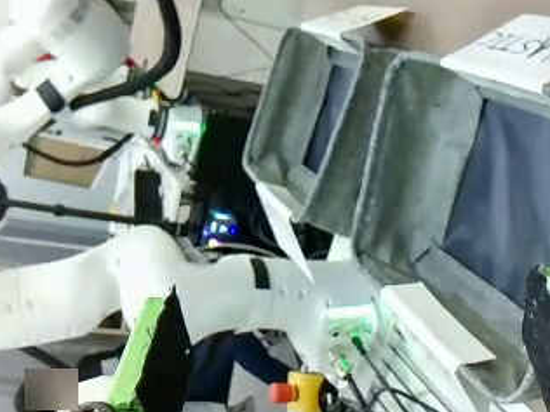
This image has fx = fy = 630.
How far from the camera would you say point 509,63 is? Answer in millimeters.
448 mm
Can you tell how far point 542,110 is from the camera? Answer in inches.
20.5 in
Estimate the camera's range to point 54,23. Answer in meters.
0.705 m
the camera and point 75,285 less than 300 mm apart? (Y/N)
N
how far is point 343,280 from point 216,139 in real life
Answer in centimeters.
108.3 cm
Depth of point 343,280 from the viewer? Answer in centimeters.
94.8 cm
